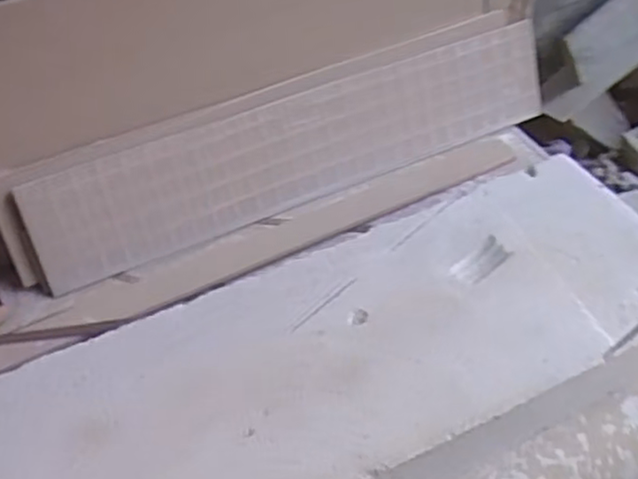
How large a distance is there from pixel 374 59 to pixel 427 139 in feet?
0.37

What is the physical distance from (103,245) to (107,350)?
15.4 cm

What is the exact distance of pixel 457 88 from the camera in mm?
757

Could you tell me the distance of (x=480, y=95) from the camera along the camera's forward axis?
0.78m

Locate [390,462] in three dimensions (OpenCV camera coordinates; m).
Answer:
(0.047, 0.149, 0.486)

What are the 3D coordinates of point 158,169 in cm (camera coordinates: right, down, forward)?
(-16.1, -7.1, 66.8)

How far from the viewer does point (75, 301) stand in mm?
674

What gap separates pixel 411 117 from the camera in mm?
755

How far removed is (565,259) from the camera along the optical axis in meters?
0.59

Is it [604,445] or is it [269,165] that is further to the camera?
[269,165]

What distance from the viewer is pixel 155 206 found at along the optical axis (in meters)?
0.68

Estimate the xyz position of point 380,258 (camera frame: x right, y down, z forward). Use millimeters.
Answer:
(53, 14, 601)

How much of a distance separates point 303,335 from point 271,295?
0.05 metres

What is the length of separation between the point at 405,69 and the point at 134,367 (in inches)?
16.51

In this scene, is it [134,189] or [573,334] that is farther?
[134,189]

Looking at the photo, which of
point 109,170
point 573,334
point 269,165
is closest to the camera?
point 573,334

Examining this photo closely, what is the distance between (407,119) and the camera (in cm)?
75.5

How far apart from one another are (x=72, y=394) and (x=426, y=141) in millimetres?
459

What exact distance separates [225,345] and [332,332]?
3.38 inches

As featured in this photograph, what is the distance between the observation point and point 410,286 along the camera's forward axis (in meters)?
0.58

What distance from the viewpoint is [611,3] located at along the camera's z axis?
0.83 meters

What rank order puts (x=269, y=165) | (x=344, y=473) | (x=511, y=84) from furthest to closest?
1. (x=511, y=84)
2. (x=269, y=165)
3. (x=344, y=473)
